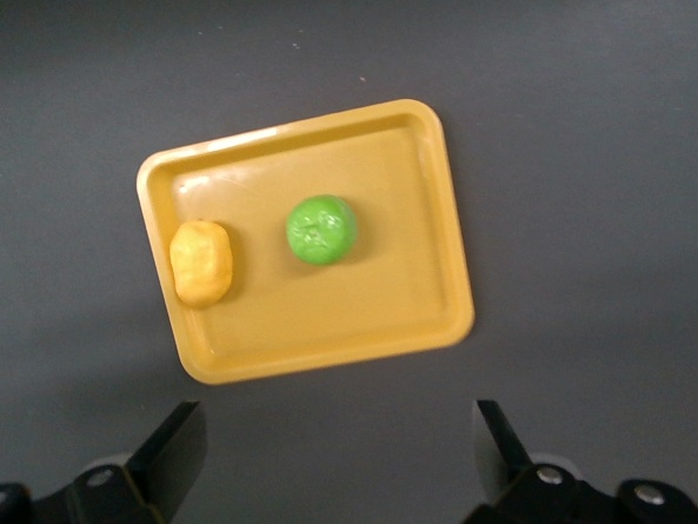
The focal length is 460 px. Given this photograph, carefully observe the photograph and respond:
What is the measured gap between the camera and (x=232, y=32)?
47.6cm

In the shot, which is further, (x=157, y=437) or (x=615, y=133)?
(x=615, y=133)

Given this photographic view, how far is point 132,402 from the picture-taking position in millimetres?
542

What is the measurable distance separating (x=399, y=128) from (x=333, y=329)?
0.751 feet

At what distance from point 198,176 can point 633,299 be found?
1.619 ft

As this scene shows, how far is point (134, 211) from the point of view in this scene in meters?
0.510

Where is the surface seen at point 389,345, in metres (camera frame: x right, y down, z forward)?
(0.043, 0.090, 0.492)

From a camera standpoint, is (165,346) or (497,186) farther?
(165,346)

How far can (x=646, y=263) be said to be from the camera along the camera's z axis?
48.0 cm

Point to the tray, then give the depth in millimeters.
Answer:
(333, 339), 513 millimeters

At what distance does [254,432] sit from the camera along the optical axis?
0.537m

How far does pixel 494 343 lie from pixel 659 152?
0.870 feet

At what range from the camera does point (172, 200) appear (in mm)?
502

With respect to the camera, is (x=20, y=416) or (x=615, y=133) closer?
(x=615, y=133)

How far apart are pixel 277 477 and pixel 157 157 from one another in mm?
388

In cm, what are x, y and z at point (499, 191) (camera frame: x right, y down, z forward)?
(16.1, -7.5, 48.0)

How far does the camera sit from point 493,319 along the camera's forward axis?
0.499m

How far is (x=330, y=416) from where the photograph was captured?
52.8 centimetres
